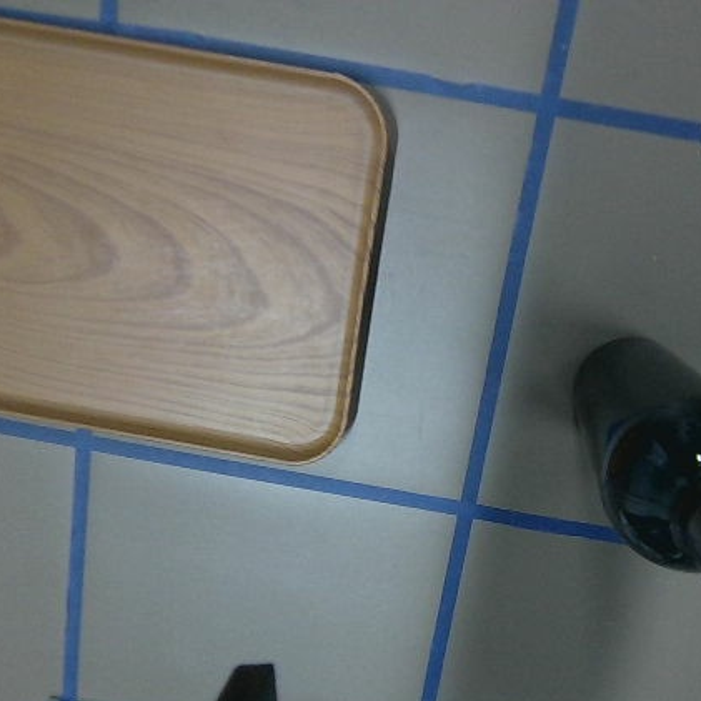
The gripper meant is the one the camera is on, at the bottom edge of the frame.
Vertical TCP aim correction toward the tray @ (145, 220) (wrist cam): up
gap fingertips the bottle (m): 0.150
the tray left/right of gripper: left
